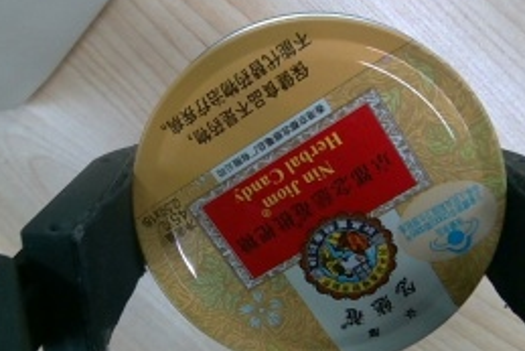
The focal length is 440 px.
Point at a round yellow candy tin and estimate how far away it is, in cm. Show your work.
Position in the image: (319, 181)
Edge pixels: (134, 190), (503, 190)
Span in pixels = 503 - 134 = 369 px
Physical span ~ 6.7 cm
Depth = focal length * physical span / span in pixels = 440 * 6.7 / 369 = 8.0 cm
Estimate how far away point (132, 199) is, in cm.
8.1
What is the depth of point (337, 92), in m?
0.075
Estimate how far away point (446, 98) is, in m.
0.075
